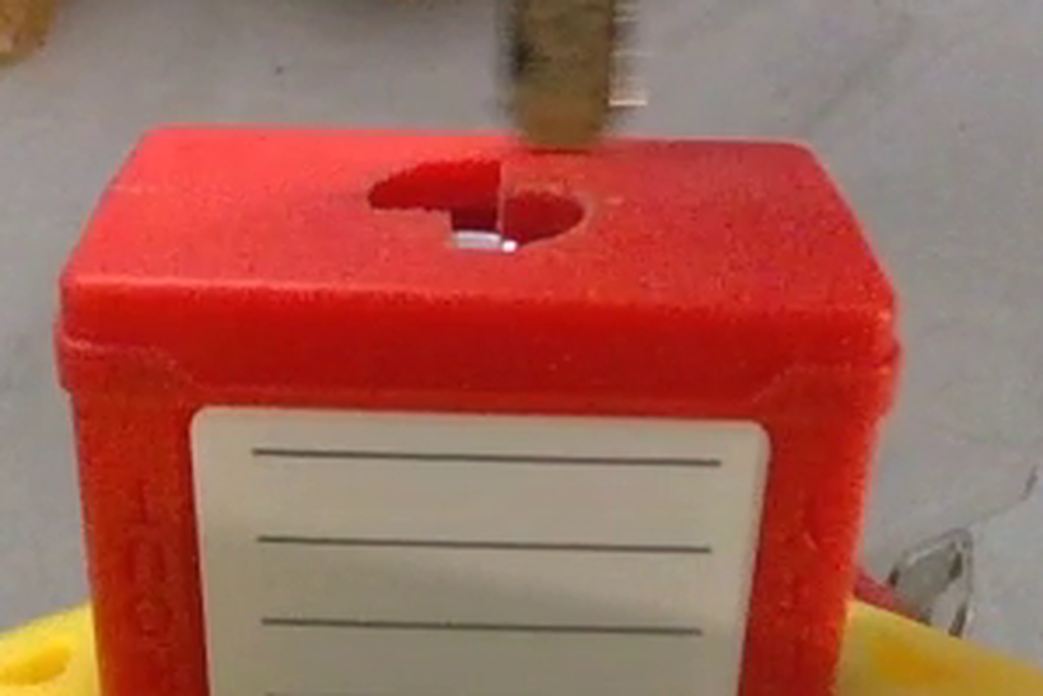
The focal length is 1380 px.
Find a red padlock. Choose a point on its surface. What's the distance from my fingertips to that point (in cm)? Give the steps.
Where the fingertips would meet: pixel (464, 688), depth ≈ 9.3 cm
Red padlock: pixel (477, 442), depth ≈ 6.2 cm
Forward = object depth - fingertip depth = 6.2 - 9.3 = -3.1 cm
Right of the fingertips ≈ 0.0 cm
Down from the fingertips ≈ -2.3 cm
Distance = √(forward² + right² + down²) = √((-3.1)² + 0.0² + (-2.3)²) = 3.9 cm
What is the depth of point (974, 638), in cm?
27.9
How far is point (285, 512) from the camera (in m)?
0.064
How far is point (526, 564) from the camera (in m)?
0.064
